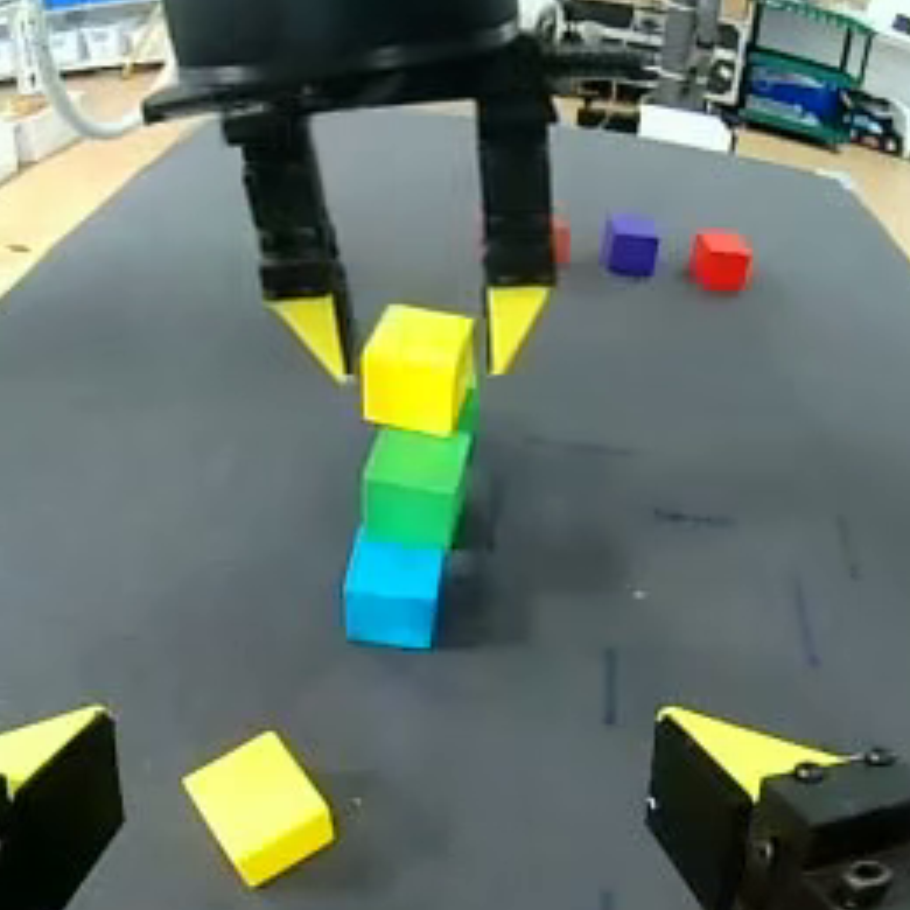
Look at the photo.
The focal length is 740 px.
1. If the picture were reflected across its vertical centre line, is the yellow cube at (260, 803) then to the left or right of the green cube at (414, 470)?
Right
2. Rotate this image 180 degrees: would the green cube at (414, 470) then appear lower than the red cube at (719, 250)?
No
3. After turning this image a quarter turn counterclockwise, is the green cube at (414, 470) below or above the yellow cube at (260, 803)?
Above
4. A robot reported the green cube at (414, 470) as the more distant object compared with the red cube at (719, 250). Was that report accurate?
No
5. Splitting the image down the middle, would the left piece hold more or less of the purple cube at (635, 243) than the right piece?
Less
